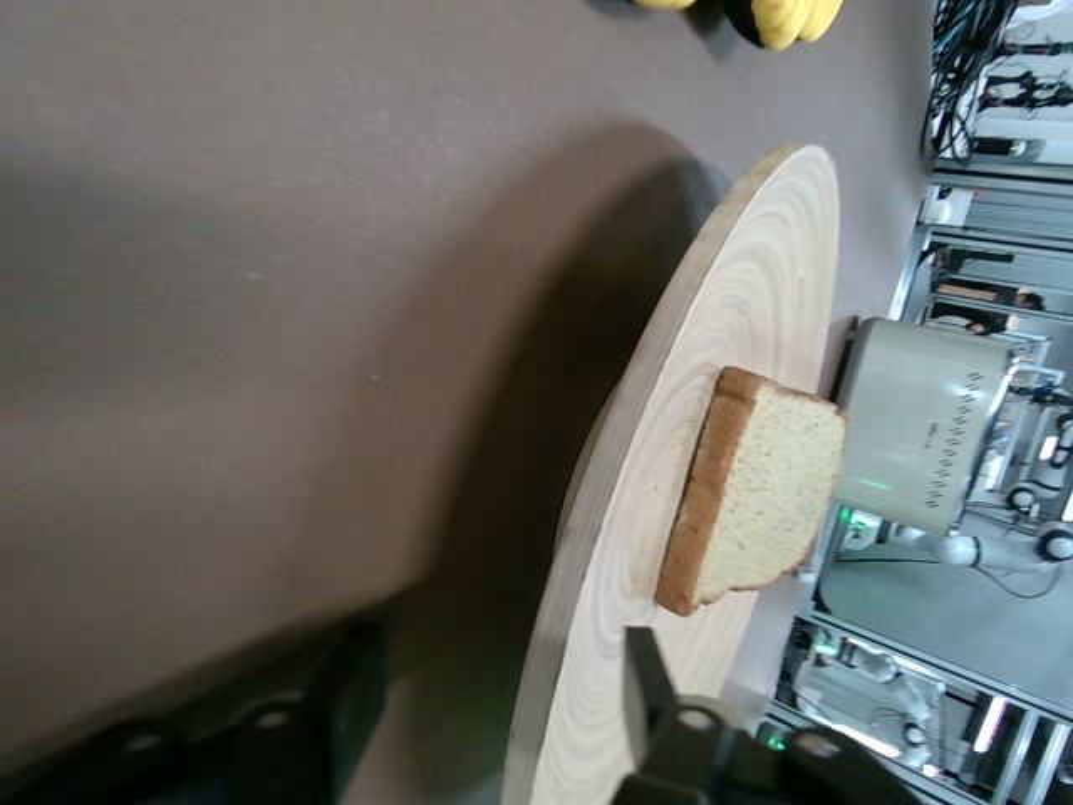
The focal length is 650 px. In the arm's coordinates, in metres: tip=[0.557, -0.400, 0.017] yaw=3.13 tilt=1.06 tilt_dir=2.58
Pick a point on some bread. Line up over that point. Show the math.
Bread: pixel (755, 503)
Spot straight below the gripper: (446, 625)
Gap right in the image ≈ 0.126 m
Gap up in the image ≈ -0.029 m (as if seen from straight overhead; perspective puts the point's pixel above the landing spot)
Image right, in the arm's axes = (cos(yaw), sin(yaw)) = (cos(3.13), sin(3.13)) = (-1.000, 0.012)
Image up, in the arm's axes = (-sin(yaw), cos(yaw)) = (-0.012, -1.000)
Move = gap right × image right + gap up × image up = 0.126 × (-1.000, 0.012) + (-0.029) × (-0.012, -1.000) = (-0.126, 0.031) m
Target = tip + move = (0.557, -0.400) + (-0.126, 0.031) = (0.431, -0.369) m
Distance to move = √((-0.126)² + 0.031²) = 0.130 m
Lined up before moving (within 0.02 m)? 0.130 ≥ 0.02, so no
